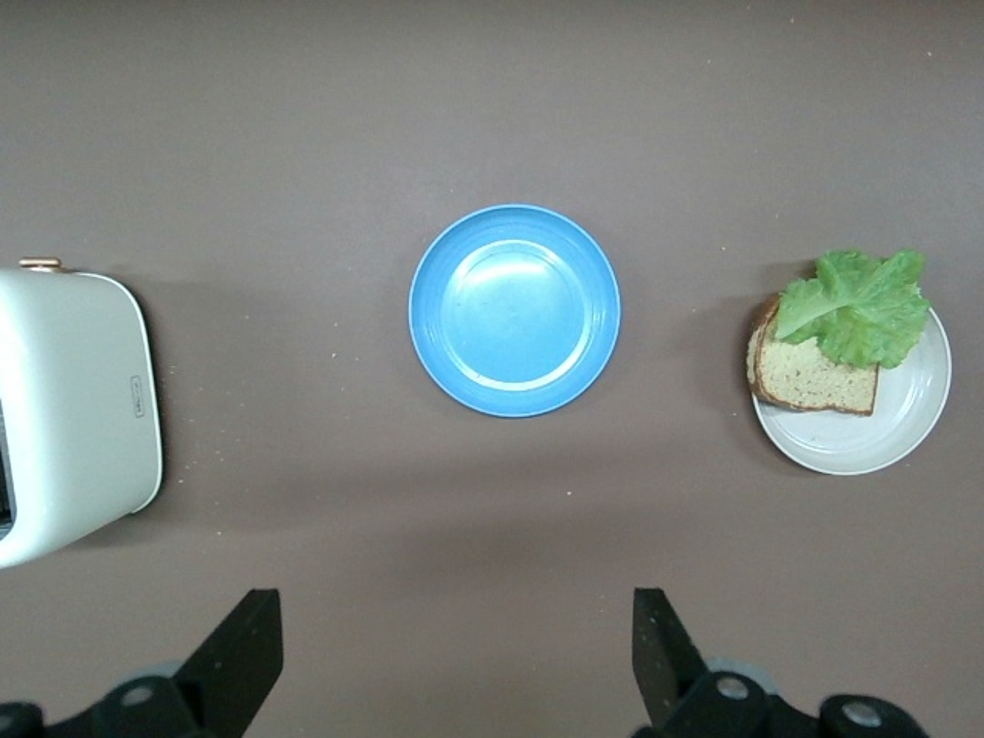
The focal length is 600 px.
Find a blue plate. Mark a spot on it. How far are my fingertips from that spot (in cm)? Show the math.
Where the fingertips would meet: at (459, 600), depth ~ 16.4 cm
Blue plate: at (514, 291), depth ~ 57.5 cm
Ahead = object depth - fingertip depth = 57.5 - 16.4 = 41.1 cm
Right of the fingertips ~ 2.7 cm
Down from the fingertips ~ -14.3 cm
Straight-line distance = sqrt(ahead**2 + right**2 + down**2) = sqrt(41.1**2 + 2.7**2 + (-14.3)**2) = 43.6 cm
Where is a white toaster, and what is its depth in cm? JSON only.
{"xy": [80, 426], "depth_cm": 45.8}
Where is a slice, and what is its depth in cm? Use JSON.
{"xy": [791, 375], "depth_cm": 56.0}
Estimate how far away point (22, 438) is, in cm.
41.9
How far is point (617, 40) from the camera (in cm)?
56.2
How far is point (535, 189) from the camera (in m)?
0.573
